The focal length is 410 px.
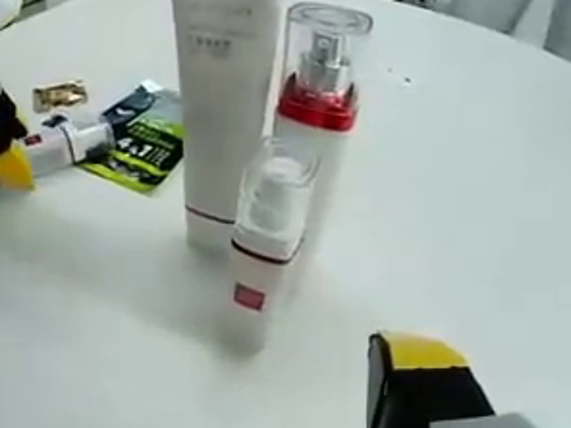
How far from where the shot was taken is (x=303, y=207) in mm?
167

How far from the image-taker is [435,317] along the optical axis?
26.6 centimetres

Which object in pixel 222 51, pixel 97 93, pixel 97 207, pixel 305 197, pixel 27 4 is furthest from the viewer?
pixel 27 4

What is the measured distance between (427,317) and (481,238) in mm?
110

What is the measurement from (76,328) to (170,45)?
469 mm

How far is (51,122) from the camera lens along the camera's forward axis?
35.7 centimetres

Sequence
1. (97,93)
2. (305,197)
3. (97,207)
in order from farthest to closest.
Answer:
(97,93) → (97,207) → (305,197)

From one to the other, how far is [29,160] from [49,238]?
79 millimetres

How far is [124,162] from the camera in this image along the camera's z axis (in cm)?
32.9

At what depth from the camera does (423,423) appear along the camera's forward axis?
0.248 feet

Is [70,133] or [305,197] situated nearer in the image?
[305,197]

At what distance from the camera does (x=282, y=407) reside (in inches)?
8.10

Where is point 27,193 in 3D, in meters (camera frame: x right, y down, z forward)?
(-0.208, -0.013, 0.285)

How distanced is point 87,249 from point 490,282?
0.308 m

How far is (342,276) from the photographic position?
0.281m

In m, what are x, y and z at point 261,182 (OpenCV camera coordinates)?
(-0.009, -0.012, 0.157)

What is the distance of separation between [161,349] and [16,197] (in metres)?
0.184

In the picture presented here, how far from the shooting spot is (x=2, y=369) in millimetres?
180

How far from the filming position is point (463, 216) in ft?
1.143

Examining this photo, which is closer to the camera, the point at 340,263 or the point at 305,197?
the point at 305,197

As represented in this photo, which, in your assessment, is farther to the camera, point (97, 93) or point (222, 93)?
point (97, 93)

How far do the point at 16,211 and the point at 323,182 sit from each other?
0.773ft

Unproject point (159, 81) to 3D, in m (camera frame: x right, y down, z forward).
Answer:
(-0.147, -0.159, 0.454)
